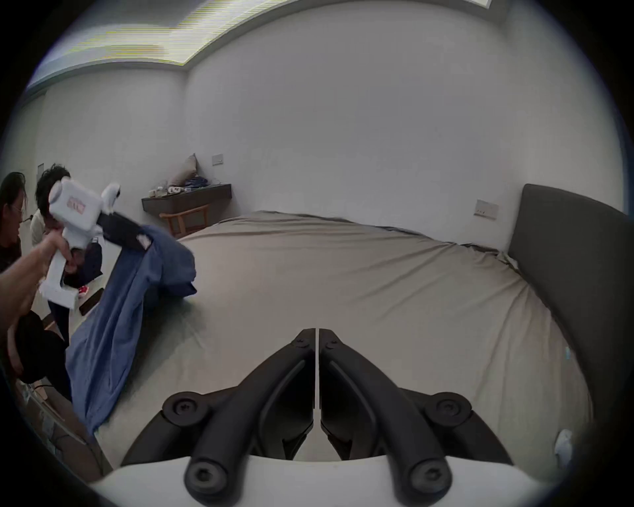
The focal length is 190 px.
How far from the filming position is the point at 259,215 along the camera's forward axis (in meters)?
1.35

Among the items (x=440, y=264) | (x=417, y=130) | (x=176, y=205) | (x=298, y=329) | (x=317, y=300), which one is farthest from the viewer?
(x=176, y=205)

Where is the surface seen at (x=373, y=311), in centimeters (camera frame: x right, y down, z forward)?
(15.2, 15.5, 47.9)

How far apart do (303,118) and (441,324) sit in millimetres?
1368

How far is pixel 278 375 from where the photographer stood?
0.07 meters

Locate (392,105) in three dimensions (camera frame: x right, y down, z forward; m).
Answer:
(0.447, -0.881, 0.832)

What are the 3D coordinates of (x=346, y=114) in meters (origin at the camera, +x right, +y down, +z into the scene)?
(0.184, -0.879, 0.962)

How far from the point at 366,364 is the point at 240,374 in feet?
1.11

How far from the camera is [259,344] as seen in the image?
373mm

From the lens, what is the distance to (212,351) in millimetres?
338

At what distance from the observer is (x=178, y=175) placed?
56.46 inches

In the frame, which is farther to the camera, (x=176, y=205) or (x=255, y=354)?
(x=176, y=205)

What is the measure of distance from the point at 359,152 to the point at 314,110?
1.434 ft

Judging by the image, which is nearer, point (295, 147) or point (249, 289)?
point (249, 289)

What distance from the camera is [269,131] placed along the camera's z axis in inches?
47.35

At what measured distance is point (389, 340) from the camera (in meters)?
0.38

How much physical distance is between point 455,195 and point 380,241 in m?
0.58

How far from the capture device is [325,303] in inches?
20.02

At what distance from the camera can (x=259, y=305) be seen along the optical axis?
0.49 metres

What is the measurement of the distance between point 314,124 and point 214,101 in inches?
46.75

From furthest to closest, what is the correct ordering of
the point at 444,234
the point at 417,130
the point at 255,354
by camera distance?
the point at 444,234 > the point at 417,130 > the point at 255,354

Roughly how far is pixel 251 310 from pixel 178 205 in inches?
47.33
